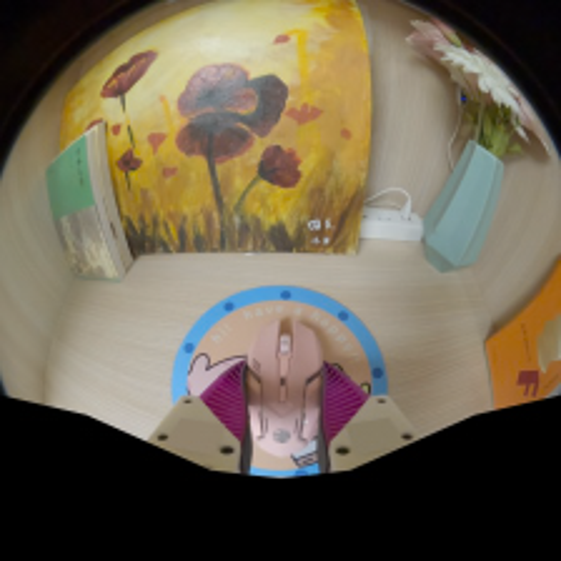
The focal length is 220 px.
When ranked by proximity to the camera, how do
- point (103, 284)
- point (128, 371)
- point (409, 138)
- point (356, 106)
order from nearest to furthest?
point (356, 106) → point (128, 371) → point (409, 138) → point (103, 284)

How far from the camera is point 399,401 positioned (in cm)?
16.9

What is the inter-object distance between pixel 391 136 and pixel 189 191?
28.8 cm

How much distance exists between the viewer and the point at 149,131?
0.571ft

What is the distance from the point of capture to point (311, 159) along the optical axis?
0.201m

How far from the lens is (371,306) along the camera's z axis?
239mm

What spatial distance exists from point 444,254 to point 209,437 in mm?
315

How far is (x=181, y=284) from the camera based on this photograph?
263 mm

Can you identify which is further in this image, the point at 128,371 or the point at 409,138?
the point at 409,138

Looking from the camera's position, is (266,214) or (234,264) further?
(234,264)

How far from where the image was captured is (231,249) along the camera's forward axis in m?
0.281

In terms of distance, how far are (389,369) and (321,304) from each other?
105mm

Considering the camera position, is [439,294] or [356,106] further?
[439,294]

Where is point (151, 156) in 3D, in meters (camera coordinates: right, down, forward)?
(-0.156, -0.148, 0.196)

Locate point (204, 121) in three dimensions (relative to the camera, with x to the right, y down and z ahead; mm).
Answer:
(-81, -167, 174)

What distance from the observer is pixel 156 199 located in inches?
9.23

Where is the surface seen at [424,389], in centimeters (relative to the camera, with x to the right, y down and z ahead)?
(15.3, 11.7, 17.2)

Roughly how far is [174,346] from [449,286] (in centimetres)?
37.4

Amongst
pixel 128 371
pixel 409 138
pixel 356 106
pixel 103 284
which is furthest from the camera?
pixel 103 284

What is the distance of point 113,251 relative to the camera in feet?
0.807

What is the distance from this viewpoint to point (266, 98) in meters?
0.158

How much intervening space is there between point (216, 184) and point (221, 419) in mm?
226
